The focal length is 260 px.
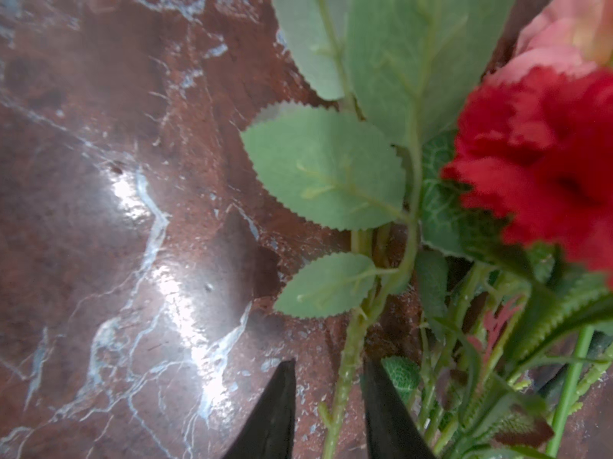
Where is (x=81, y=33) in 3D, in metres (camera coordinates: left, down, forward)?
(0.071, -0.058, 0.088)

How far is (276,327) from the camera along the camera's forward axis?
117 millimetres

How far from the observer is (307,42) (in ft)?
0.213

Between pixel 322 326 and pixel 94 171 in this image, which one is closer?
pixel 94 171

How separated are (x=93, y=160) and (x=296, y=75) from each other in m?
0.077

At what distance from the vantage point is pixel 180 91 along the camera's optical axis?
0.309 feet

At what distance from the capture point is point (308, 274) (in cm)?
8.0

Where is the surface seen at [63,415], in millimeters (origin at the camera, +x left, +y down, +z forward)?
(96, 70, 112)

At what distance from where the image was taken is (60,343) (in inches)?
4.18

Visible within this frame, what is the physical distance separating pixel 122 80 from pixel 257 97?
0.143 feet

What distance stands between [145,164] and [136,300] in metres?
0.049

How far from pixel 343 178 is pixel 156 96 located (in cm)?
7.5

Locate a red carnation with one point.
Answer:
[581,159]

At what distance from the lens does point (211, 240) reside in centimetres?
10.6

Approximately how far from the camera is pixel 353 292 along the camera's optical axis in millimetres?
78

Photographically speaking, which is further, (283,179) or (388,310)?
(388,310)

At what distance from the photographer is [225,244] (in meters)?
0.107

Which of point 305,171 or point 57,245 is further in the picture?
point 57,245
